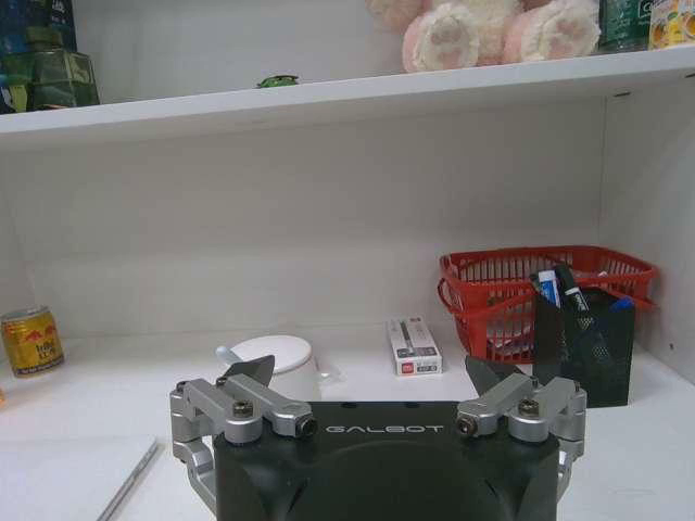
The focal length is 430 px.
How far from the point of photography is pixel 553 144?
0.63 m

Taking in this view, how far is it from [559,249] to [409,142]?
0.921ft

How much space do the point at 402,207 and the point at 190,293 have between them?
38.4 centimetres

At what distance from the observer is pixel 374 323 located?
2.333ft

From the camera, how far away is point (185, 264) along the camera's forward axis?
715mm

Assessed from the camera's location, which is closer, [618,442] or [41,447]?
[618,442]

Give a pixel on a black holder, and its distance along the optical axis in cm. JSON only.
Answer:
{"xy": [582, 346], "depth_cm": 42.4}

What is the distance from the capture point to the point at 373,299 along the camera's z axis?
0.70 metres

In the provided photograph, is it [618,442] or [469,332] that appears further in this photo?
[469,332]

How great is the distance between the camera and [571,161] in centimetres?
63.3

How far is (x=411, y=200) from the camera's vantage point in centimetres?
66.2

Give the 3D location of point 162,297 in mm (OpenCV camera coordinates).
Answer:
(-322, 54, 733)

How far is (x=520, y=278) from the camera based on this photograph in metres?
0.66

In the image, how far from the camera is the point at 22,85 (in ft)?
1.77

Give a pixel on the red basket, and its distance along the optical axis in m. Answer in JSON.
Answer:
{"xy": [520, 294], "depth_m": 0.494}

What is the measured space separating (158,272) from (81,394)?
230 mm

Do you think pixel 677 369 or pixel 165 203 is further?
pixel 165 203

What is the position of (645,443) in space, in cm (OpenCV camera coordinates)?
(26.8, 16.0, 38.3)

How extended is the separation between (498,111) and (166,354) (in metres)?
0.62
